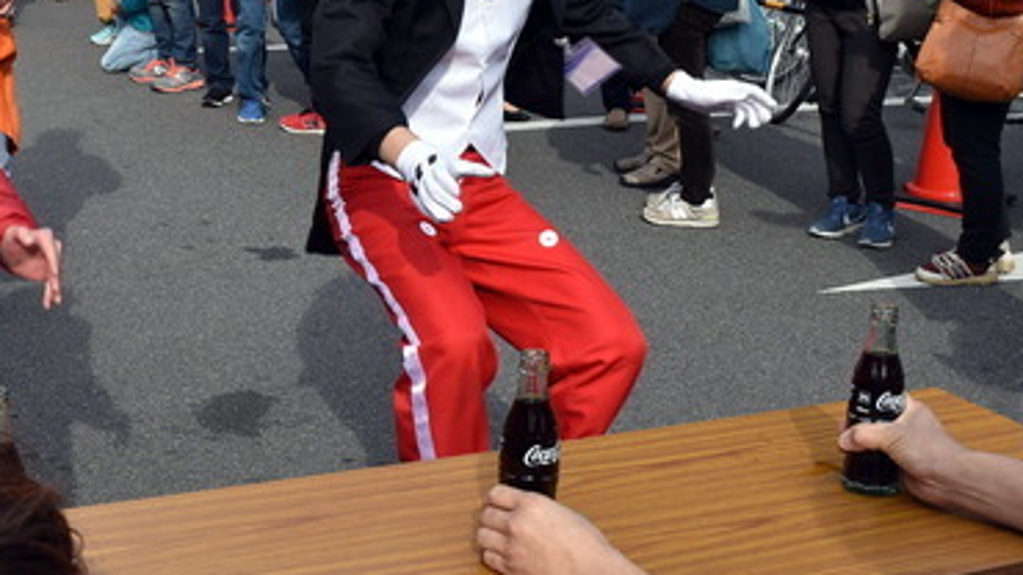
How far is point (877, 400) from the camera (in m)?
2.750
